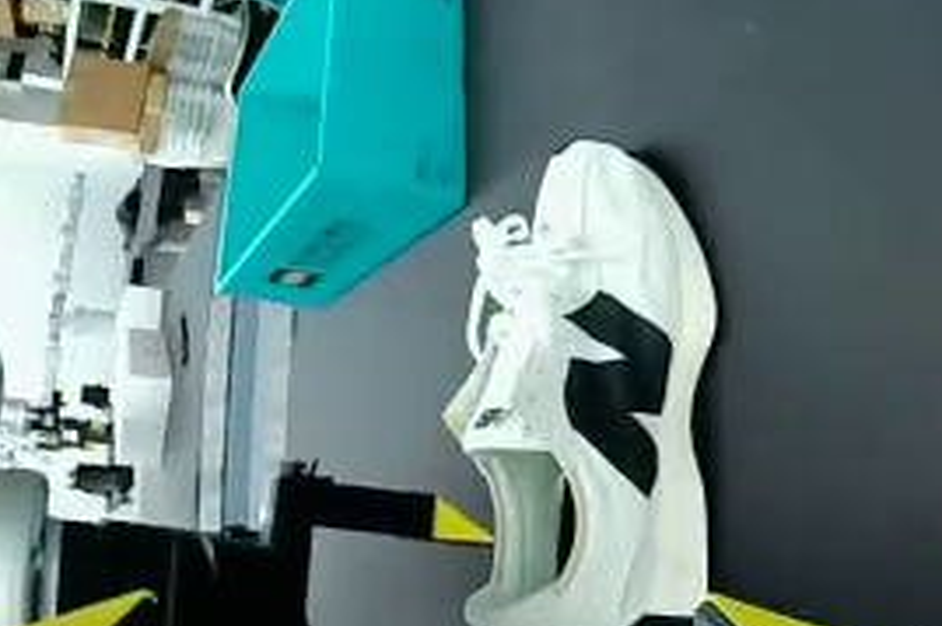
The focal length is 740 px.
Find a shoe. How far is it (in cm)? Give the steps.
Position in the image: (597, 299)
Endpoints: (461, 391), (692, 399)
Size in pixels = √((692 - 461)² + (399 - 391)²) = 231 px
Real size ≈ 12.4 cm
Distance = focal length · real size / size in pixels = 740 · 12.4 / 231 = 39.7 cm
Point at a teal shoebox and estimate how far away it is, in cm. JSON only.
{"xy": [348, 169], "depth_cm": 59.1}
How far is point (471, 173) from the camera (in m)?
0.639
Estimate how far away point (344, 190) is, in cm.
61.5
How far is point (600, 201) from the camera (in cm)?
39.8
